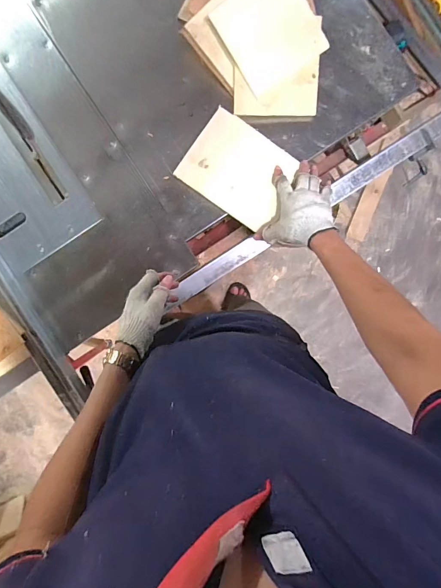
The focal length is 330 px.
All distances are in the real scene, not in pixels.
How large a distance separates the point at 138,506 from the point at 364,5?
0.90 metres

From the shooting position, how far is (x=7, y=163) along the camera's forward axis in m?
0.65

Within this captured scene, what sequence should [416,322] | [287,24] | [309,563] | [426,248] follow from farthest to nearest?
[426,248]
[287,24]
[416,322]
[309,563]

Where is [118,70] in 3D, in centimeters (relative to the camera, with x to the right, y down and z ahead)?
(-20.4, -45.0, 63.4)

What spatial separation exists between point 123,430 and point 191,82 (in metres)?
0.63

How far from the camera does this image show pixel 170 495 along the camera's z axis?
10.34 inches

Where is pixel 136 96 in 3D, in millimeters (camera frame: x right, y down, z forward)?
(-168, -397, 639)

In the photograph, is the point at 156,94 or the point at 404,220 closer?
the point at 156,94

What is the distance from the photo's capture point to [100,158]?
0.65 meters

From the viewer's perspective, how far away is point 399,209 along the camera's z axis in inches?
51.75

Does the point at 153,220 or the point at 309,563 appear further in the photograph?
the point at 153,220

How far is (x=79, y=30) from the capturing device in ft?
2.07

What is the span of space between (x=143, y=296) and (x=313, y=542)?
40.5cm

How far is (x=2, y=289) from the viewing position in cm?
64.2

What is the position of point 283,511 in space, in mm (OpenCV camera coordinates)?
(38, 131, 211)

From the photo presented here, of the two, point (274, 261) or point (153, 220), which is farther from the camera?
point (274, 261)

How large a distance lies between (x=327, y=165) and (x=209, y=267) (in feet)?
1.22

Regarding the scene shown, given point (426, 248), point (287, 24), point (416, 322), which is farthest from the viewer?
point (426, 248)

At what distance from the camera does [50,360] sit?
653 millimetres

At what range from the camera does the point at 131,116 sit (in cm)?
64.4

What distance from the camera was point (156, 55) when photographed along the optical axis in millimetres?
627

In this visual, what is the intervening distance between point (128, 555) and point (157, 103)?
695mm

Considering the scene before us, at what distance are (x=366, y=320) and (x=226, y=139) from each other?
1.383 feet
